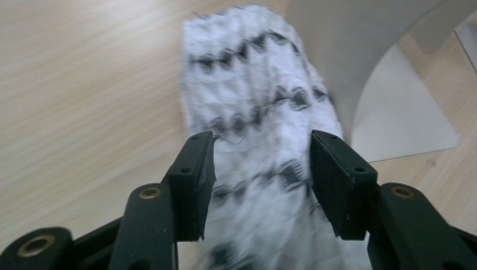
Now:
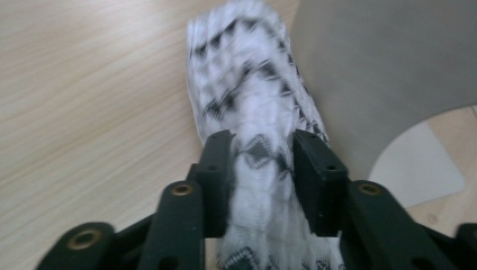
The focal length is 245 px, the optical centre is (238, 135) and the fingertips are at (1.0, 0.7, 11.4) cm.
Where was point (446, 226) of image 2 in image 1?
[444, 170]
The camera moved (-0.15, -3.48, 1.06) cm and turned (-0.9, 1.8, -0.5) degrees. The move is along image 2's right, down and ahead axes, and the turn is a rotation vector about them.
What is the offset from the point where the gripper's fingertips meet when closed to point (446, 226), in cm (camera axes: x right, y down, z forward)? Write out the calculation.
Same point in image 1: (444, 170)
Lens distortion: small
Without the rotation = (444, 170) rotated by (0.9, -1.8, 0.5) degrees = (430, 167)
Parallax in y = 167 - 226 = -59 px
Pixels from centre = 167 - 135 = 32 px
Depth = (focal length * move down - pixels from centre * move ahead) / parallax = (245 * (-3.48) - 32 * 1.06) / (-59) = (-852.6 - 33.92) / (-59) = -886.52 / (-59) = 15.0 cm
Right of the camera = (x - centre x) * depth / focal length = (446 - 238) * 15.0 / 245 = 12.7 cm
Down from the camera = (y - centre y) * depth / focal length = (226 - 135) * 15.0 / 245 = 5.6 cm
From the fingertips = (right, down, depth) - fingertips = (12.7, 5.6, 15.0) - (1.0, 0.7, 11.4) = (11.7, 4.9, 3.6) cm
Would closing now pinch that exact spot? no
